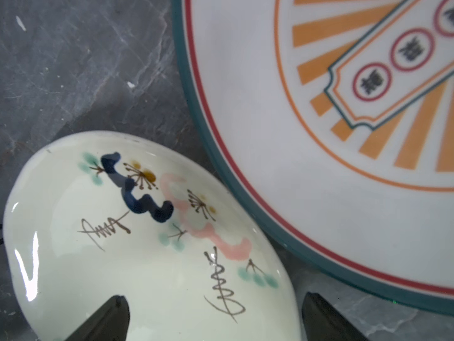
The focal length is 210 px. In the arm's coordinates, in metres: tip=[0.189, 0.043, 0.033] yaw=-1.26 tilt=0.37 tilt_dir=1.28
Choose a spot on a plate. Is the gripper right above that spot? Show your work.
Plate: pixel (355, 108)
Where the gripper would land: (232, 263)
Offset right in the image: about 0.050 m
Offset up in the image: about 0.082 m
Image right, in the arm's axes = (cos(yaw), sin(yaw)) = (cos(-1.26), sin(-1.26)) = (0.306, -0.952)
Image up, in the arm's axes = (-sin(yaw), cos(yaw)) = (0.952, 0.306)
Move = offset right * image right + offset up * image up = 0.050 * (0.306, -0.952) + 0.082 * (0.952, 0.306) = (0.093, -0.023) m
New position = tip + move = (0.189, 0.043) + (0.093, -0.023) = (0.282, 0.020) m
Length of the move = sqrt(0.093^2 + (-0.023)^2) = 0.096 m
Lined up (within 0.02 m)? 0.096 >= 0.02, so no
